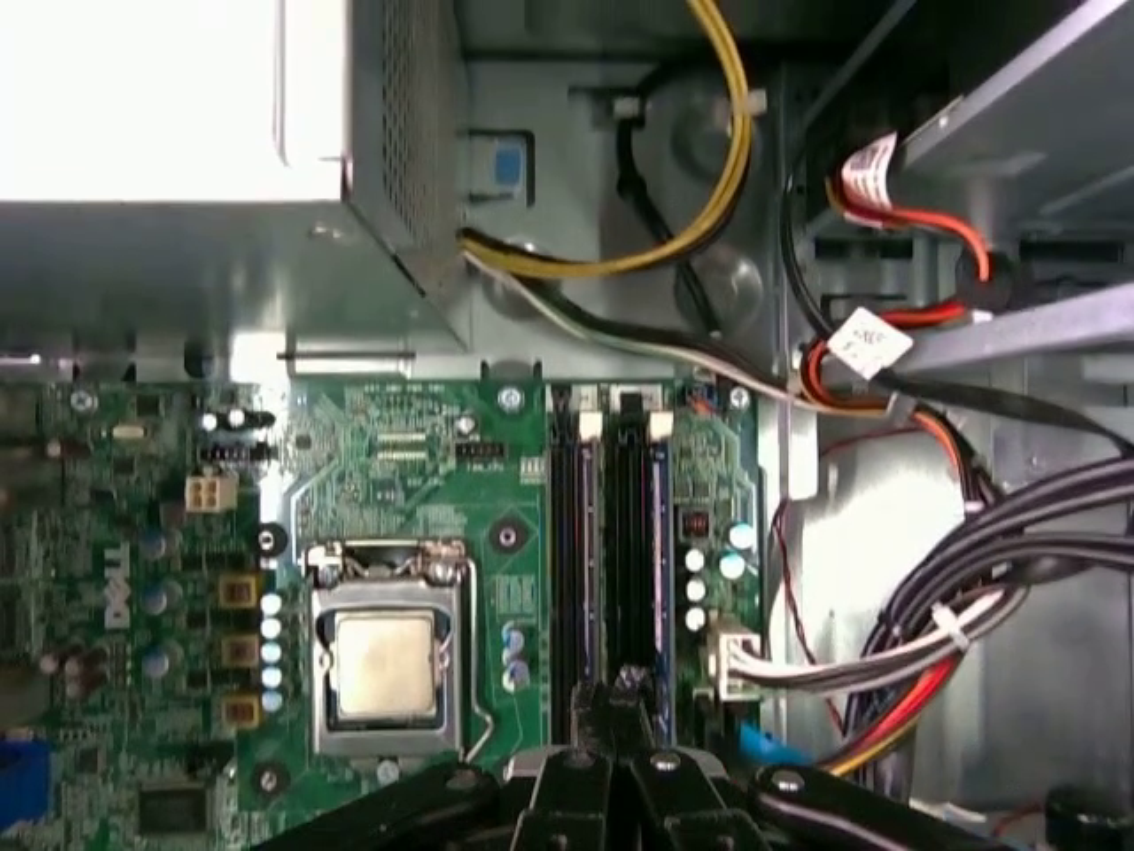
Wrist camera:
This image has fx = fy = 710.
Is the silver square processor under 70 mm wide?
yep
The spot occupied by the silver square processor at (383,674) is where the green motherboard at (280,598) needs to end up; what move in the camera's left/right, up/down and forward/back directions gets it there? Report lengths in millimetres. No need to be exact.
32 to the right / 23 down / 2 back
